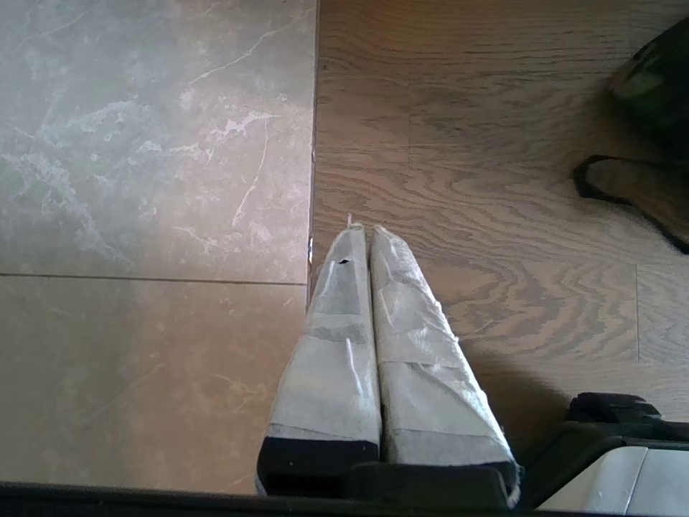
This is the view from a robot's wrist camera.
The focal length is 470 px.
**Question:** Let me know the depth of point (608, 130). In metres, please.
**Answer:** 0.659m

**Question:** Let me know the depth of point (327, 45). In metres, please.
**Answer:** 0.659m

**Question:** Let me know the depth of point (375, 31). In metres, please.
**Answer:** 0.664m

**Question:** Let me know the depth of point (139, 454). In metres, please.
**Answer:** 0.576m

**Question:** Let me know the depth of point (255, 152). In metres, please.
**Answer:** 0.636m

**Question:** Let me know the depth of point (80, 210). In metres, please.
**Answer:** 0.612m

